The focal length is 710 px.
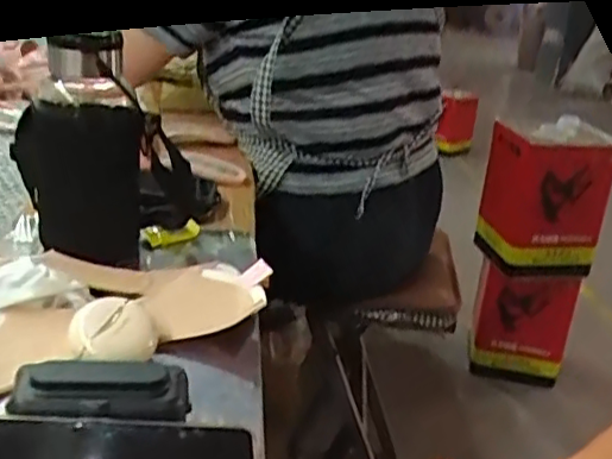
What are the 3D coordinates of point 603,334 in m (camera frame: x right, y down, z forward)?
(0.878, 0.311, 2.094)

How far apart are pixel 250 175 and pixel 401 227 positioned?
25.5 cm

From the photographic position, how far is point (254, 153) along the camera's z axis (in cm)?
95.2

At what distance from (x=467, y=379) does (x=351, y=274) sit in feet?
3.578

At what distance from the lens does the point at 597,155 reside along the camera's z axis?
62.98 inches

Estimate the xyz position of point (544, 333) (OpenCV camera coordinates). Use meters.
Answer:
(0.653, 0.284, 1.938)

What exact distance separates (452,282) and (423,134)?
33.9 cm

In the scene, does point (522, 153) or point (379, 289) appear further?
point (522, 153)

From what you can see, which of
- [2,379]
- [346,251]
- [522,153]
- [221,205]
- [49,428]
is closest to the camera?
[49,428]

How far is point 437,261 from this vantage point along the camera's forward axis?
1.252m

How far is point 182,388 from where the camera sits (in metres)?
0.468

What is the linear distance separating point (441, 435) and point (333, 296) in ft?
3.462

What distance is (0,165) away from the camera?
3.017ft

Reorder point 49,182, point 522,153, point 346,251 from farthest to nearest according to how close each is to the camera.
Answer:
point 522,153, point 346,251, point 49,182

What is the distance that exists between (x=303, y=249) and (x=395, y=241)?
0.175 m

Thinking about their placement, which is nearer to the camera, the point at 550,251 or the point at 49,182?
the point at 49,182

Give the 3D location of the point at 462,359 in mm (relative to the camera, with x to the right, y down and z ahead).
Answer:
(442, 366, 1999)

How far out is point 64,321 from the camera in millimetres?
542

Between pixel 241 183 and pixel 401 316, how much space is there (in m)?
0.368

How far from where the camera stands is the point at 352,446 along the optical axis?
50.98 inches

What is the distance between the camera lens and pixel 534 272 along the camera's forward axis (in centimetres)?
173.7

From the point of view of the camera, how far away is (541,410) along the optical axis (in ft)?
6.354

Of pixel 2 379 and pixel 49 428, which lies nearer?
pixel 49 428
